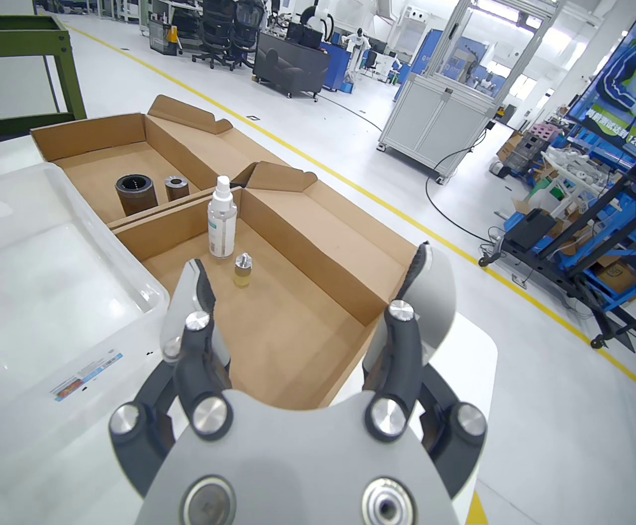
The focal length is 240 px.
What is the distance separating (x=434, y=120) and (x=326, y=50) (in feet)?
7.672

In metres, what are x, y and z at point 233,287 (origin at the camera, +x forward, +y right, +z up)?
(0.367, -0.122, -0.054)

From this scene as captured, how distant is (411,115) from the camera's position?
102.65 inches

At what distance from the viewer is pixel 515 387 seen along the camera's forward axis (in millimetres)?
1109

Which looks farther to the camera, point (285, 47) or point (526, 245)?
point (285, 47)

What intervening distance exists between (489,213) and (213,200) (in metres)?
3.093

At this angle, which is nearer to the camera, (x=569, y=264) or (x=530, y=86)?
(x=569, y=264)

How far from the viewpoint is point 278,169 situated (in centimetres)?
48.3

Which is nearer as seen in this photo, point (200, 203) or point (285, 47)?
point (200, 203)

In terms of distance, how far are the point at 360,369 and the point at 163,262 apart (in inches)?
13.30

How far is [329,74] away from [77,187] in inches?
193.63

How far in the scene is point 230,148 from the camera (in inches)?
24.83

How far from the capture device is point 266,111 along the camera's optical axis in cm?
271.5

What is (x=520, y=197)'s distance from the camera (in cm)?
325.5

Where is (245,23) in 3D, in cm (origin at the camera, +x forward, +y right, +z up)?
(325.1, -96.6, 331.1)

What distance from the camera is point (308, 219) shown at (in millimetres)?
456

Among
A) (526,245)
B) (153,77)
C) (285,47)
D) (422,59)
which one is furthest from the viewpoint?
(422,59)

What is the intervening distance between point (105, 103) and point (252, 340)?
8.683ft

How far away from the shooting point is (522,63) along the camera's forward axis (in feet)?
6.522

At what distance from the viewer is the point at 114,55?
107.76 inches

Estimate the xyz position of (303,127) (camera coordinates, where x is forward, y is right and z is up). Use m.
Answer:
(2.699, -0.097, 1.434)

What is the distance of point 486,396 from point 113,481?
19.41 inches

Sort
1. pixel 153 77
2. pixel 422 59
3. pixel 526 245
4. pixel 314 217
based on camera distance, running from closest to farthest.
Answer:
pixel 314 217, pixel 526 245, pixel 153 77, pixel 422 59
